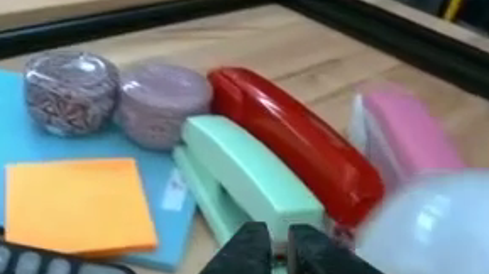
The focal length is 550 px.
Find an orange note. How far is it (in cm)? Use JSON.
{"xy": [76, 207], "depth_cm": 29.5}
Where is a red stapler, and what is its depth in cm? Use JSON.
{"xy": [339, 175], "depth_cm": 28.0}
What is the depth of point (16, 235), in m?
0.272
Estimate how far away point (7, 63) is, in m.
0.450
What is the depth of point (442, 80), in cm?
55.1
